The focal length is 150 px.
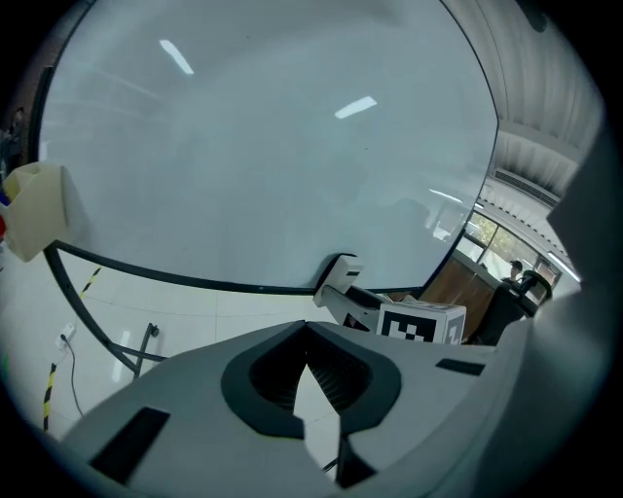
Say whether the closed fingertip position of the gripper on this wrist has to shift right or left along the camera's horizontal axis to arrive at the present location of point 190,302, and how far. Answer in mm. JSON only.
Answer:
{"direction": "left", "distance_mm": 934}

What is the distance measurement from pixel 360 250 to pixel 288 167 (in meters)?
0.218

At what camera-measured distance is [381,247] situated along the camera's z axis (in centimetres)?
32.2

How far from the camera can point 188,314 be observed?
865 millimetres

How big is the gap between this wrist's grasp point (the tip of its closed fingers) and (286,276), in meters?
0.177

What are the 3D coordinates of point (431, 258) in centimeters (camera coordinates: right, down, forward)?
(46.4, 5.4, 46.2)

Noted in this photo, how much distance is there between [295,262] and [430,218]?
1.208 ft

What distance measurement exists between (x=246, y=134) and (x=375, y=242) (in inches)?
11.76

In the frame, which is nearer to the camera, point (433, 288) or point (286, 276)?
point (286, 276)

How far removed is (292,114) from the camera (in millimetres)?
137

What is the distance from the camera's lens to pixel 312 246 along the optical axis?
10.24 inches

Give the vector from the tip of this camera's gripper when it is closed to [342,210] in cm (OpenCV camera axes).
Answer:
(4.7, -10.9, 12.7)

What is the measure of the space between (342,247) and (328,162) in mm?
157

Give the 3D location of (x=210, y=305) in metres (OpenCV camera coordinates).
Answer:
(-0.761, 0.484, 0.977)

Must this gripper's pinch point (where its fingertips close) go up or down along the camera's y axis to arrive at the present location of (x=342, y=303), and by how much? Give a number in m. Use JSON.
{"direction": "down", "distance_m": 0.037}

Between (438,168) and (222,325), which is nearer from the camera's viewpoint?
(438,168)

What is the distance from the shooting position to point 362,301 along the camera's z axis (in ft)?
0.814

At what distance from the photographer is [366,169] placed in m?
0.203

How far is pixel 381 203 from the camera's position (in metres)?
0.252

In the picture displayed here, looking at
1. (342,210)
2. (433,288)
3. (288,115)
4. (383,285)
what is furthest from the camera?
(433,288)

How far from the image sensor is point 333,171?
192 millimetres

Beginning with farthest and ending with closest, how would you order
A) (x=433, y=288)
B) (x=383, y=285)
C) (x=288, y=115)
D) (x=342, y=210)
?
(x=433, y=288)
(x=383, y=285)
(x=342, y=210)
(x=288, y=115)

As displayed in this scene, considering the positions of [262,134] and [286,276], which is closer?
[262,134]

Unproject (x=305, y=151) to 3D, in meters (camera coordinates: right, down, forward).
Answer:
(-0.004, -0.116, 0.166)

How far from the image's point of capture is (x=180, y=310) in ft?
2.817

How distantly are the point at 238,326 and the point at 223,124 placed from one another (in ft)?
3.852

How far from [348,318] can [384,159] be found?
249 mm
